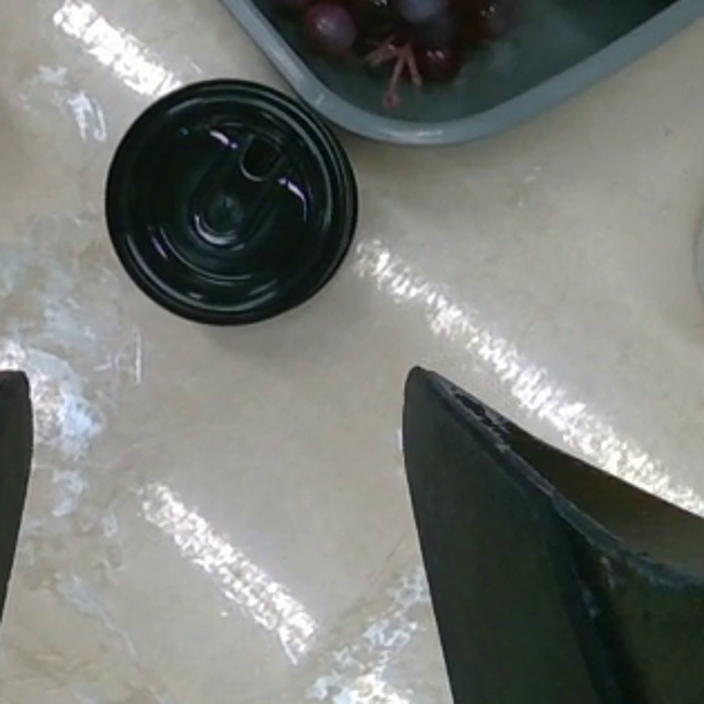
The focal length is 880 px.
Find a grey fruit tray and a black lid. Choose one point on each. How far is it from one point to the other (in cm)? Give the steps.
Grey fruit tray: at (586, 25), depth ≈ 34.5 cm
Black lid: at (233, 204), depth ≈ 34.0 cm
Offset across the image ≈ 15.7 cm
Depth offset = 34.5 − 34.0 = 0.5 cm
Total distance = √(offset across the image² + depth offset²) = √(15.7² + 0.5²) = 15.7 cm
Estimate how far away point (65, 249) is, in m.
0.39
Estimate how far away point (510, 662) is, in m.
0.09
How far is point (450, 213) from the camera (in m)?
0.36
